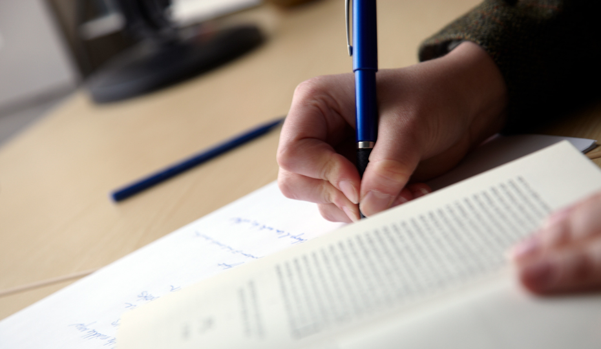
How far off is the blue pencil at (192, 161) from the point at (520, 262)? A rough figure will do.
The distance of the point at (520, 262) from the blue pencil at (192, 161) is about 10 inches.
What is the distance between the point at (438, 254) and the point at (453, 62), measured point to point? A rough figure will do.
In the real scene, the point at (438, 254) and the point at (453, 62) are separated by 5 inches, point to point.
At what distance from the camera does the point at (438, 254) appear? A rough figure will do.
The range from the camera to the point at (438, 254) is 8 inches.
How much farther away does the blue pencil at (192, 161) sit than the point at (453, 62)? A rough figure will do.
Along the depth axis, the blue pencil at (192, 161) lies beyond the point at (453, 62) by 4 inches.
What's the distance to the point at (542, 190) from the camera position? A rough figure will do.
From the viewpoint of this photo, the point at (542, 190) is 9 inches away.
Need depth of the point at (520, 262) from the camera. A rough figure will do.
The z-distance from the camera to the point at (520, 262) is 8 inches.
